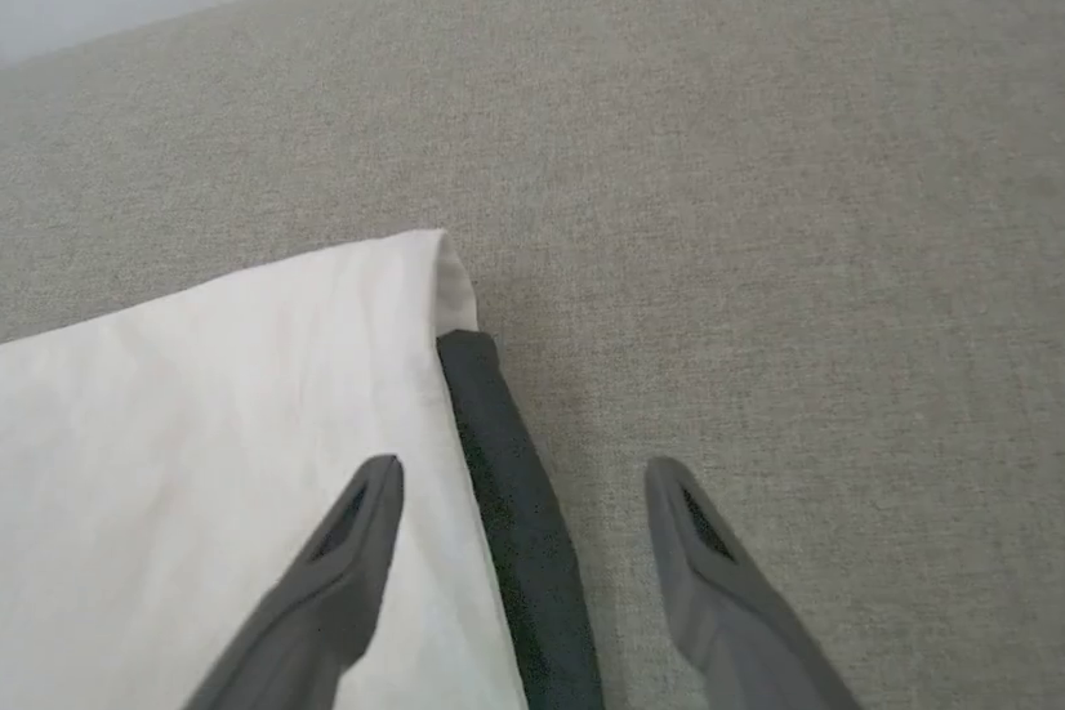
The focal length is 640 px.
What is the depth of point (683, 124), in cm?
23.2
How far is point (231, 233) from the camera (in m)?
0.25
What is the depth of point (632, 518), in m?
0.17
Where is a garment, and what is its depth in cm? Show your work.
Position in the image: (531, 548)
Edges: (503, 600), (580, 582)
Apparent span = √((580 - 503)² + (600 - 582)²) = 79 px
Real span ≈ 1.9 cm
Depth = focal length · real span / apparent span = 640 · 1.9 / 79 = 15.4 cm
